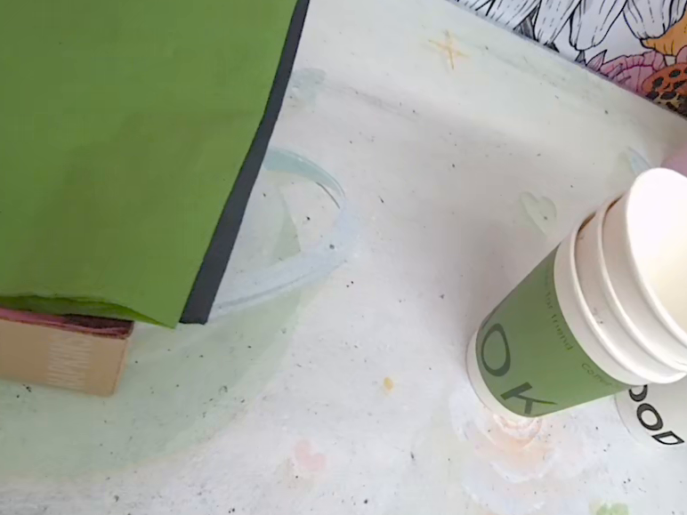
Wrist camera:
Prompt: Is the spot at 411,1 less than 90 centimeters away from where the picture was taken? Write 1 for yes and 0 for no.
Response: 1

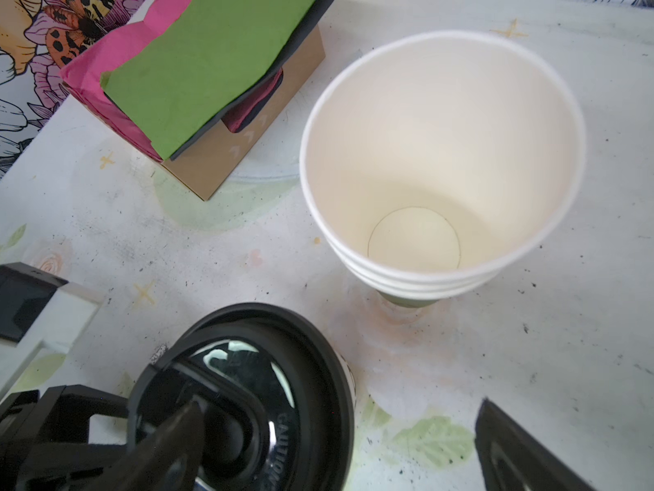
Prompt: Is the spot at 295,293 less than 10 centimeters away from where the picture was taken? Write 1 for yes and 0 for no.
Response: 0

